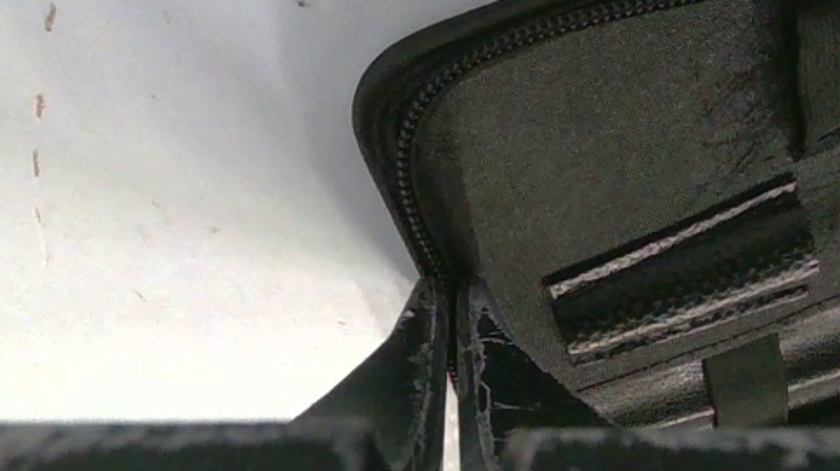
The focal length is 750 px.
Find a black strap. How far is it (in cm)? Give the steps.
Position in the image: (743, 371)
Edges: (711, 393), (786, 378)
Span in pixels = √((786 - 711)² + (393 - 378)²) = 76 px
Real span ≈ 1.7 cm
Depth = focal length · real span / span in pixels = 750 · 1.7 / 76 = 16.8 cm
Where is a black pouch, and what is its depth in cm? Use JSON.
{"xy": [783, 172], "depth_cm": 14.1}
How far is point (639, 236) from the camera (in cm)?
14.7
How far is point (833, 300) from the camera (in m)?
0.16
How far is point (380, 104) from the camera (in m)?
0.13
